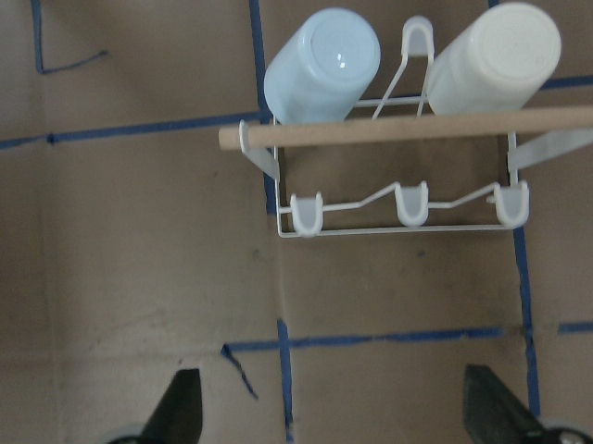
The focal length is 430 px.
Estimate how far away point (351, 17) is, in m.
0.28
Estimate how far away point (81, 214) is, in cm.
45.9
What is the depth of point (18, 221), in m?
0.47
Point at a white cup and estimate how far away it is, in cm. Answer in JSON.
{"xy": [321, 71], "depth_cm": 28.1}
